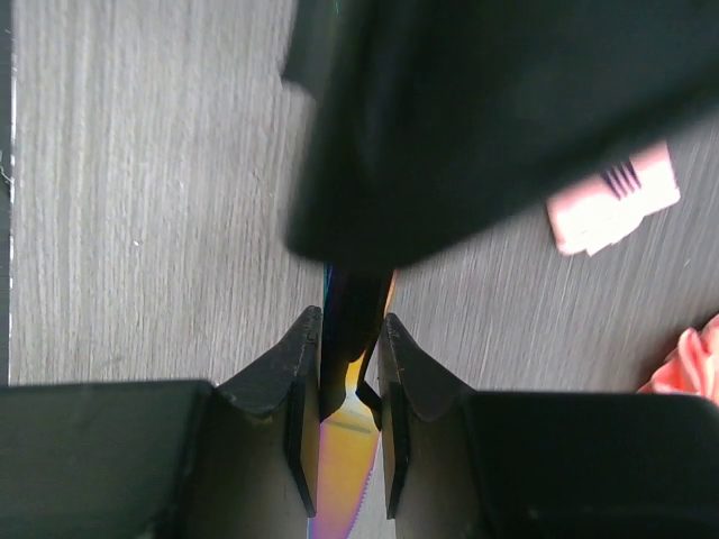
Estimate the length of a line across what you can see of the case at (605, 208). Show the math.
Physical span ≈ 9.1 cm
Edges: (554, 235), (675, 173)
Span in the image = √((675 − 554)² + (235 − 173)²) = 136 px
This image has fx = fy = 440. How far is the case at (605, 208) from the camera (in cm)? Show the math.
Distance = focal length × physical span ÷ span in the image = 440 × 9.1 ÷ 136 = 29.4 cm
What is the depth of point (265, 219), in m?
0.247
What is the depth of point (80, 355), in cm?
23.9
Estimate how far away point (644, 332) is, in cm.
33.3
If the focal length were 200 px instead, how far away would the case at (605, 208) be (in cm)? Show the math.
Distance = focal length × physical span ÷ span in the image = 200 × 9.1 ÷ 136 = 13.4 cm
